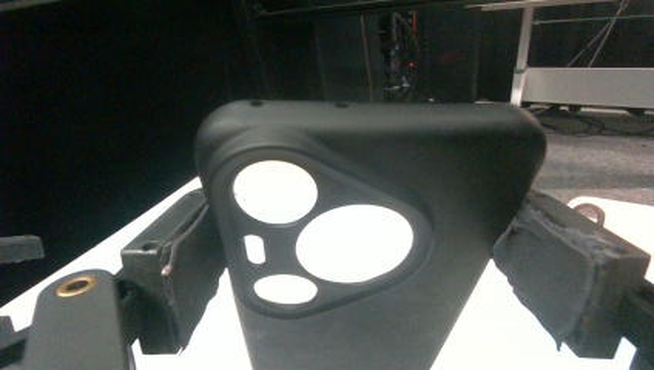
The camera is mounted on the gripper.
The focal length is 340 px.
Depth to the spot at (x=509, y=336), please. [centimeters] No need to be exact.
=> That's 30 centimeters.
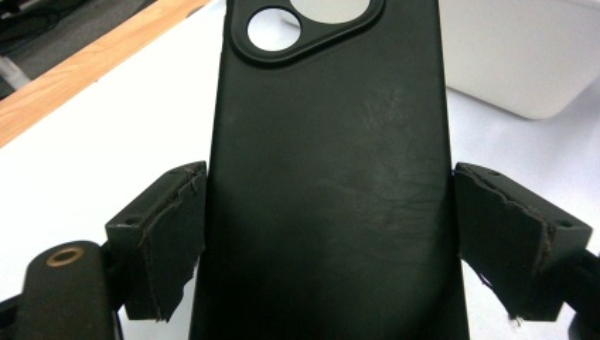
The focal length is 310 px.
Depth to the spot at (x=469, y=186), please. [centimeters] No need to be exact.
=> That's 8 centimeters.
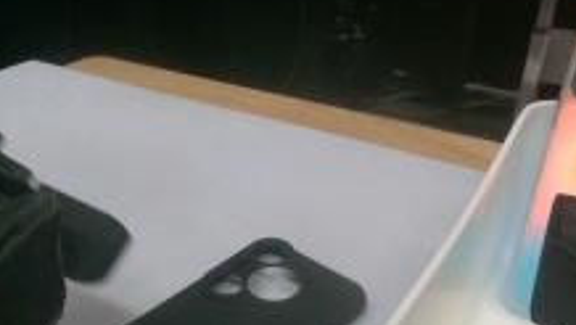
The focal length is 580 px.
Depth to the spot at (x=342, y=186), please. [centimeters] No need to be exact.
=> That's 42 centimeters.
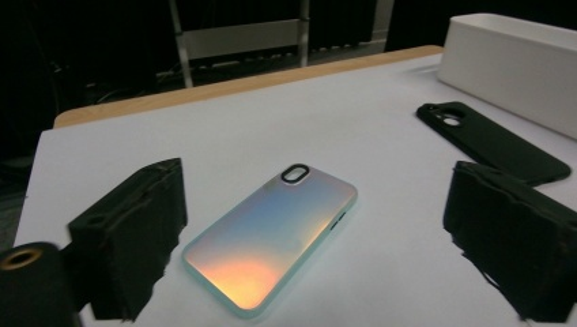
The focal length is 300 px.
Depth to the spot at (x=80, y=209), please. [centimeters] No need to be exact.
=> That's 26 centimeters.
